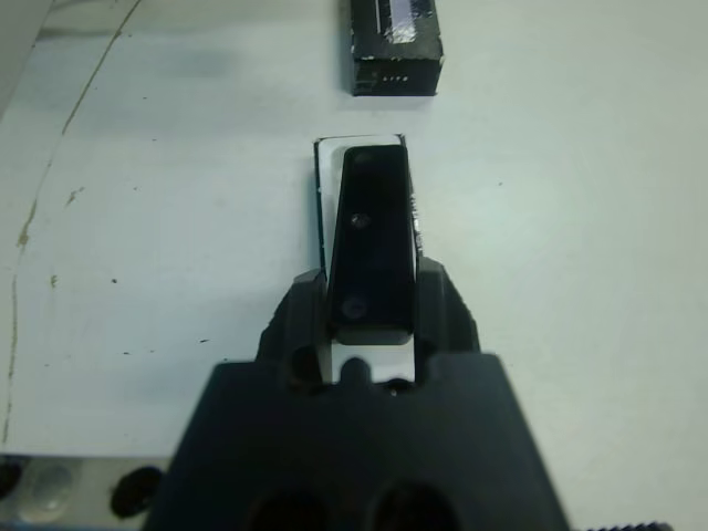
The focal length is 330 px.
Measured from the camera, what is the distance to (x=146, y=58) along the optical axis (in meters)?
0.22

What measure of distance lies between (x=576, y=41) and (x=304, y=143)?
213 millimetres

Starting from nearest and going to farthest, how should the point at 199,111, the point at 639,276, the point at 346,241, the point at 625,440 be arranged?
the point at 346,241 → the point at 625,440 → the point at 639,276 → the point at 199,111

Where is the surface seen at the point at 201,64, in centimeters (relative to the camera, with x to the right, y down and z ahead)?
(-10.9, -14.6, 21.7)

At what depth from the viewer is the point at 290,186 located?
0.19m

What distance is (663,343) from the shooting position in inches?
6.69

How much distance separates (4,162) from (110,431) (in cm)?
18.3

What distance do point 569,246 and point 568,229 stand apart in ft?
0.03

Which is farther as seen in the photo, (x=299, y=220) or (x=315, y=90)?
(x=315, y=90)

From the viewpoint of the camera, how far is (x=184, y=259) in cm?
17.7

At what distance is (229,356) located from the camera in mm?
162

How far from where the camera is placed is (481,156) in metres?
0.20

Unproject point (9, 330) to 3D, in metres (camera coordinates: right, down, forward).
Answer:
(-0.184, 0.024, 0.164)

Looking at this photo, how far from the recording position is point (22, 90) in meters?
0.21

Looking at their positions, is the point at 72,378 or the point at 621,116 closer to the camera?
the point at 72,378

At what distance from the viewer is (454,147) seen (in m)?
0.20

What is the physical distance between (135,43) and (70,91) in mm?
55

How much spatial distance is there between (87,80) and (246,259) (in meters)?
0.17

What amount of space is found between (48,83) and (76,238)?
127mm

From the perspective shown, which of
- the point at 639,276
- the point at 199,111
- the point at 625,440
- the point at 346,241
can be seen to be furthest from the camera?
the point at 199,111

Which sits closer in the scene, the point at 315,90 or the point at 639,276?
the point at 639,276

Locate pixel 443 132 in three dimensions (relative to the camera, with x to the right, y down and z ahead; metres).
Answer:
(0.049, -0.095, 0.206)

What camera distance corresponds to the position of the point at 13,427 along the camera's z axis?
150 mm
